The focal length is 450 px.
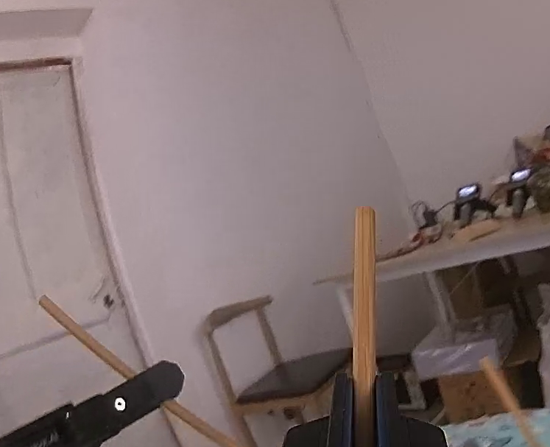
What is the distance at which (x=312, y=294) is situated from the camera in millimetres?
2050

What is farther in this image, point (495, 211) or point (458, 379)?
point (495, 211)

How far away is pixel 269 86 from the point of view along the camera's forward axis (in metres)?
2.266

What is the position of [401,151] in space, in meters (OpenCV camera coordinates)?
(0.730, -0.435, 2.573)

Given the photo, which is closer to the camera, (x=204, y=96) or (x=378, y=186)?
(x=204, y=96)

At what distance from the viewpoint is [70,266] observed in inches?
65.19

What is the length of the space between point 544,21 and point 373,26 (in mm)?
1068

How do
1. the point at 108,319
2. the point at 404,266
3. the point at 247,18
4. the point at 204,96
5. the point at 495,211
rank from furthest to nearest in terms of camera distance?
the point at 247,18 → the point at 204,96 → the point at 108,319 → the point at 495,211 → the point at 404,266

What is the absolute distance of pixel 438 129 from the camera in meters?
2.358

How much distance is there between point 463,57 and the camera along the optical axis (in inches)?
85.33

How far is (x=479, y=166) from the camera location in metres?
2.192

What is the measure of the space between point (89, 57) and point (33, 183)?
580 millimetres

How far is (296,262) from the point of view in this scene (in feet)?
6.745

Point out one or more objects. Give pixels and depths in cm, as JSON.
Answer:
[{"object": "white door", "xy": [6, 236], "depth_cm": 152.3}]

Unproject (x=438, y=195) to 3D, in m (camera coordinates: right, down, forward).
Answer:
(0.908, -0.169, 2.424)

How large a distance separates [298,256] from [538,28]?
5.387 ft

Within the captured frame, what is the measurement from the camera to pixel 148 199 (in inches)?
69.50

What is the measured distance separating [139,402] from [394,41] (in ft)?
8.759
